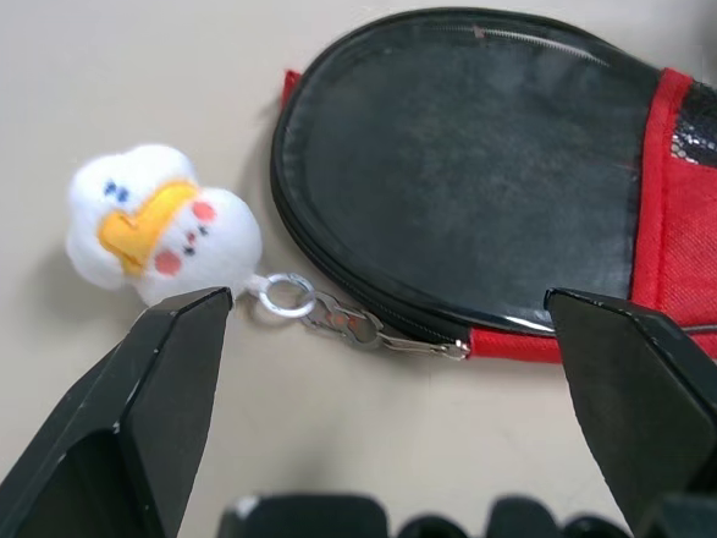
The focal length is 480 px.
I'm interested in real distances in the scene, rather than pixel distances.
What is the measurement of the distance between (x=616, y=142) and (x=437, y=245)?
0.335 ft

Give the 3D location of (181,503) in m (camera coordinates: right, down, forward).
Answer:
(-0.027, 0.036, 0.073)

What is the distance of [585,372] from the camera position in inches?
3.54

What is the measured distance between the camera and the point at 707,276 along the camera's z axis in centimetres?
18.0

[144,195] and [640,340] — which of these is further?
[144,195]

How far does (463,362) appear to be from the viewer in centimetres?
17.8

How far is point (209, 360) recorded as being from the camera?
8.9 centimetres

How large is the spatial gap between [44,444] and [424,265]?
0.139 metres

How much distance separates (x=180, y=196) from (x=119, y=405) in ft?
0.374

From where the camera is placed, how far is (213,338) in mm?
92

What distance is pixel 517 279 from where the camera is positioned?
7.06 inches

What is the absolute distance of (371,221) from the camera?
0.189m

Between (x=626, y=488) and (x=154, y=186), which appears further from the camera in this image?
(x=154, y=186)

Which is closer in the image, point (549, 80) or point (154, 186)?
point (154, 186)

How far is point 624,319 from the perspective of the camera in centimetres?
7.9

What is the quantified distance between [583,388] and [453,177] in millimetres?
128

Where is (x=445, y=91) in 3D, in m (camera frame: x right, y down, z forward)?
(0.041, -0.084, 0.228)
